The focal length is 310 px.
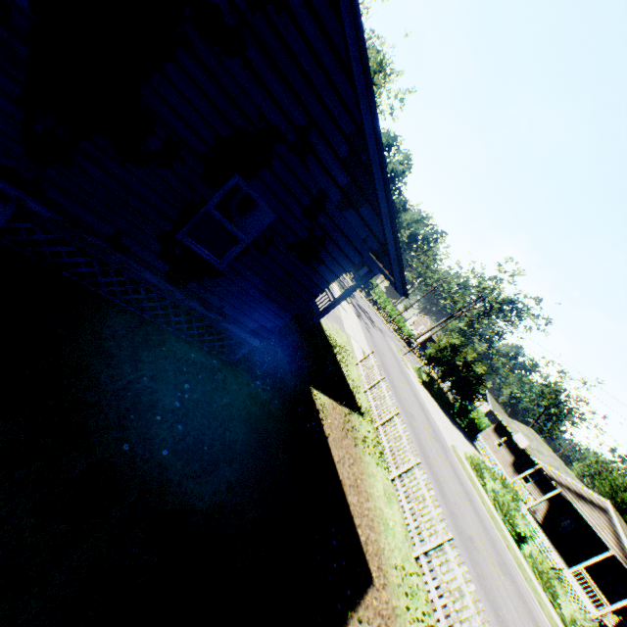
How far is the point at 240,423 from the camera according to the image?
22.3 feet

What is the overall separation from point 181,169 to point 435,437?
77.7ft

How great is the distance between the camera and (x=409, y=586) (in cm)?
779

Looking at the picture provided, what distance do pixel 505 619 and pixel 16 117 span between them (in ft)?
61.4

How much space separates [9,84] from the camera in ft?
13.0

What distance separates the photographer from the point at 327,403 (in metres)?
11.3

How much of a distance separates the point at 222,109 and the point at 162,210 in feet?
6.21

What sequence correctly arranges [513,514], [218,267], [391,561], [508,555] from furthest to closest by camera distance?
1. [513,514]
2. [508,555]
3. [391,561]
4. [218,267]

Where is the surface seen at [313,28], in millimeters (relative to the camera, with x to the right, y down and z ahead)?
(-7, -4011, 4418)

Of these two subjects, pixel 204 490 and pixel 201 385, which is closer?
pixel 204 490

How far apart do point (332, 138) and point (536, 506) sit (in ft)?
136

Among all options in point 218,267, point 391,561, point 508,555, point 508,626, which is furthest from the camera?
point 508,555

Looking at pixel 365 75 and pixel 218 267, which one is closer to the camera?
pixel 365 75

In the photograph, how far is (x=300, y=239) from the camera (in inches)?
250

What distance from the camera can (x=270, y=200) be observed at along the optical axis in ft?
18.8

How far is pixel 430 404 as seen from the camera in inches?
1247

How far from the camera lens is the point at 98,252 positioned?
5.57 metres

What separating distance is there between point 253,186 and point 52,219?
10.4 ft

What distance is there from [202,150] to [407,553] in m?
11.0

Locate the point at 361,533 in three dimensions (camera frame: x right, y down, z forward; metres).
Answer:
(1.16, 5.38, 7.67)

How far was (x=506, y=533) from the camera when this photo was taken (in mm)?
20312

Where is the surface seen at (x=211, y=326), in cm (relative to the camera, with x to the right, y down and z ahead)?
(-272, 35, 834)

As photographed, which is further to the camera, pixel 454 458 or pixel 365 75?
pixel 454 458
